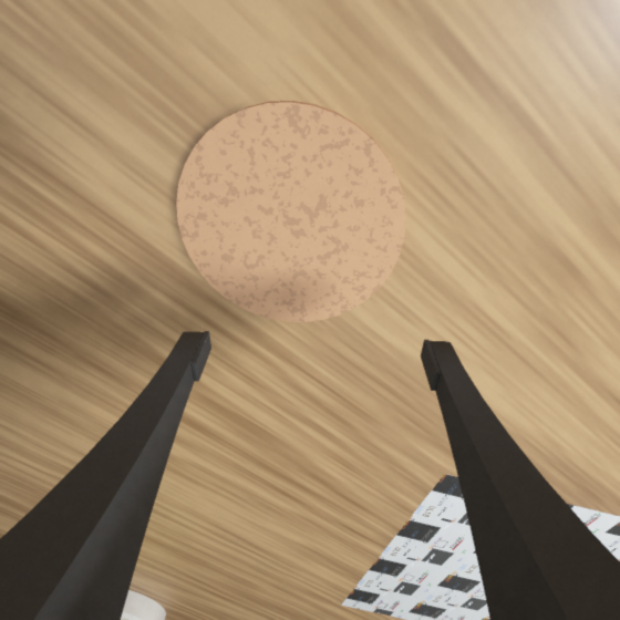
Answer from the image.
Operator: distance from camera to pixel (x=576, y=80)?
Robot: 0.120 metres
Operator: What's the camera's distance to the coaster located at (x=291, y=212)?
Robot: 0.149 metres
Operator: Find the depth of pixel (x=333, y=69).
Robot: 0.125 metres
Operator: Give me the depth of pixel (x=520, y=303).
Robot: 0.166 metres
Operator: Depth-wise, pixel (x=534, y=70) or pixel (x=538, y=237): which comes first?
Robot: pixel (x=534, y=70)
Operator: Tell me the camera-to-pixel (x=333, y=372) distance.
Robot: 0.198 metres
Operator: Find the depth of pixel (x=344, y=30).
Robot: 0.119 metres
